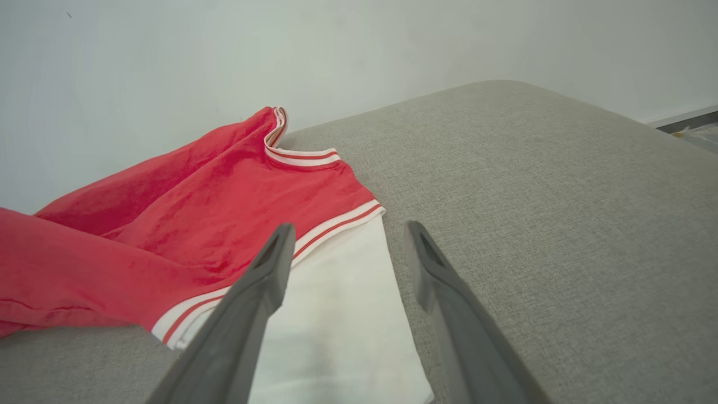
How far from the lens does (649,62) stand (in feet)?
1.999

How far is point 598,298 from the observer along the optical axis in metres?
0.142

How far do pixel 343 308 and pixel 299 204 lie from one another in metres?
0.106

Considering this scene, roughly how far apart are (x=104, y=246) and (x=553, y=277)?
295 millimetres

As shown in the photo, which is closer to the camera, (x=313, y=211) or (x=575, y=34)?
(x=313, y=211)

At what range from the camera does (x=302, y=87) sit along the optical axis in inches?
21.39

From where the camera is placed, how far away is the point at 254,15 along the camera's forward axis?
1.527 ft

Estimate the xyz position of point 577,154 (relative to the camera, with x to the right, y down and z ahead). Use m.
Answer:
(0.184, -0.060, 0.230)

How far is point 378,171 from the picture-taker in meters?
0.259

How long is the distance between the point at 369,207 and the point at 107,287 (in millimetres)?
193

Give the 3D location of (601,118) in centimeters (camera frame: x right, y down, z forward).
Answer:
(24.7, -10.9, 27.4)

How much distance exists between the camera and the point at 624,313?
134 mm

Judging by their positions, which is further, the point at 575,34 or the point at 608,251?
the point at 575,34

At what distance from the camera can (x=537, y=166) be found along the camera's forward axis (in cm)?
22.6

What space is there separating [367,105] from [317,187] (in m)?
0.405

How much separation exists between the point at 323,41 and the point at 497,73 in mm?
372

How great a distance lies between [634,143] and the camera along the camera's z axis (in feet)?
0.748

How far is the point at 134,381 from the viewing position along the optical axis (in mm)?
156

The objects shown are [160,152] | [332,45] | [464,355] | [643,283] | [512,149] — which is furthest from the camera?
[160,152]

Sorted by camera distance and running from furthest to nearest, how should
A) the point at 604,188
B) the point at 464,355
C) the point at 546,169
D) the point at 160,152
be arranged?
the point at 160,152 → the point at 546,169 → the point at 604,188 → the point at 464,355

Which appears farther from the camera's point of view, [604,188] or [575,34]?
[575,34]

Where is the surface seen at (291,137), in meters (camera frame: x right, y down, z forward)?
(-0.097, -0.120, 0.381)

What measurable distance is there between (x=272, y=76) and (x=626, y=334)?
0.602 metres
